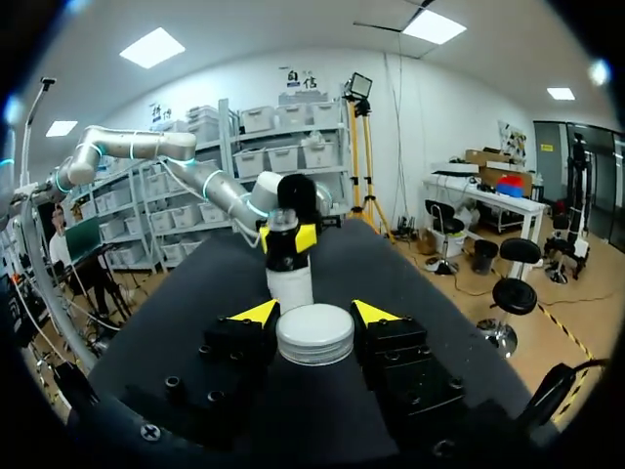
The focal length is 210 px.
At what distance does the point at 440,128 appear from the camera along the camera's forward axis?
2.127 metres

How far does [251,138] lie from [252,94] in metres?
0.748

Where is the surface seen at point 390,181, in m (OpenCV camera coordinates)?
(0.873, -0.653, 2.337)

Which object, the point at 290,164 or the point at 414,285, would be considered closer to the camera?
the point at 414,285

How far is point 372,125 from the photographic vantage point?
6.932 feet

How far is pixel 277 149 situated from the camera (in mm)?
1702

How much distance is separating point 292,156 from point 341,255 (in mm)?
1417

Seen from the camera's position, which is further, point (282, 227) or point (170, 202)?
point (170, 202)

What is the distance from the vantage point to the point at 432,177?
6.490 ft

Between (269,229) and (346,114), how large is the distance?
5.938 feet

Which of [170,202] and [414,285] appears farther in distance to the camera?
[170,202]

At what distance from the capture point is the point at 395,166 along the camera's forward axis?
2280 millimetres

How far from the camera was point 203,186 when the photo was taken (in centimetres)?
50.9

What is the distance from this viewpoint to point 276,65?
5.957 feet

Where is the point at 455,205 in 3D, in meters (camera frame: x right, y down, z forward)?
(1.728, -0.369, 2.158)

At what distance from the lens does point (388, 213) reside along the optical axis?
8.103 feet

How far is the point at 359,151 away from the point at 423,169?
895 millimetres

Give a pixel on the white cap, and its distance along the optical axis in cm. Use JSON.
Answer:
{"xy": [313, 334], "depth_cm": 8.4}
